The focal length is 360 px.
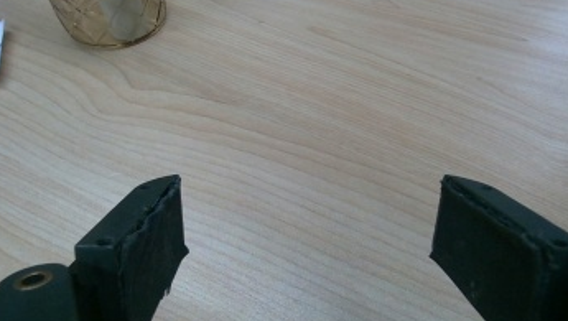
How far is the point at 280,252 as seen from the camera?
0.521 ft

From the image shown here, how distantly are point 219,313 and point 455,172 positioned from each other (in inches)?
5.33

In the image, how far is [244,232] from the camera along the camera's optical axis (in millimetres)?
164

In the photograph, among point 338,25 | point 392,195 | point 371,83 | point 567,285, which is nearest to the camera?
point 567,285

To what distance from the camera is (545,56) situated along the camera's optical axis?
0.245 metres

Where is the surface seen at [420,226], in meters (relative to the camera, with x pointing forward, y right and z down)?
(0.168, 0.064, 0.031)

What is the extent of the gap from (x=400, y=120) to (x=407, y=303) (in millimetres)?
103

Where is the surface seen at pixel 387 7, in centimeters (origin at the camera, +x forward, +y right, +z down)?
(27.6, 7.9, -11.6)

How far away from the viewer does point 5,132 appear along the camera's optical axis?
0.641 ft

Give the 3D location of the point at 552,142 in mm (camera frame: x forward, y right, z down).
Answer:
(200, 149, -10)

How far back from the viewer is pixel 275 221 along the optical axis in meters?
0.168

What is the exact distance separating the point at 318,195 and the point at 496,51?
172 mm

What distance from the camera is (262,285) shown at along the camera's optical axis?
150mm

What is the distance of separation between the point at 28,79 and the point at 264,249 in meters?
0.186

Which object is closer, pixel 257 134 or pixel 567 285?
pixel 567 285

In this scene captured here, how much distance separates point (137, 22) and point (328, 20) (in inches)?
5.20

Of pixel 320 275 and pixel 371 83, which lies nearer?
pixel 320 275

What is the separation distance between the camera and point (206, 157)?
189 millimetres

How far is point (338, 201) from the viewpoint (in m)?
0.175

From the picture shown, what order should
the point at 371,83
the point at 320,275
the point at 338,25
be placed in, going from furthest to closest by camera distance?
the point at 338,25
the point at 371,83
the point at 320,275

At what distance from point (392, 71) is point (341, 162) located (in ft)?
0.270

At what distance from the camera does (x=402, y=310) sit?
0.476 ft

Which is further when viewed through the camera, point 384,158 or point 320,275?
point 384,158
